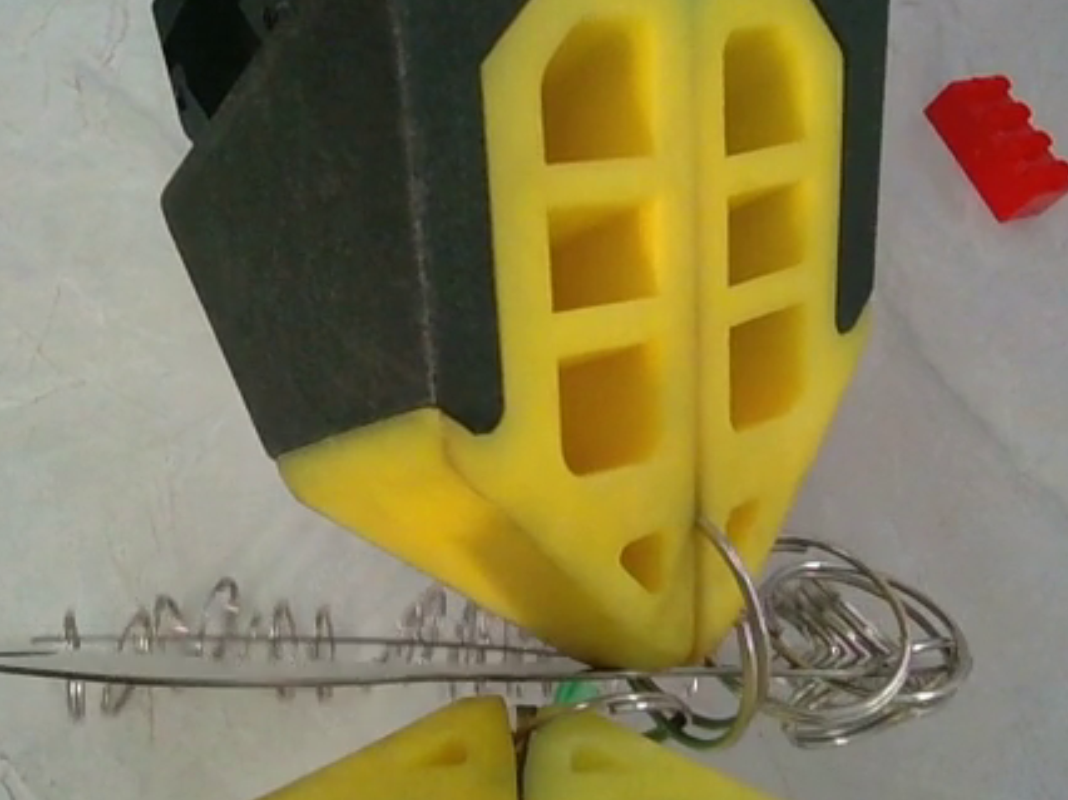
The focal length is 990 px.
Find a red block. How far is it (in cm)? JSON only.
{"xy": [986, 129], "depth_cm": 42.4}
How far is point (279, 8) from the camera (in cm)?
8.6
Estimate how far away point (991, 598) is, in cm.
32.8
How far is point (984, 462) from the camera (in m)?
0.356
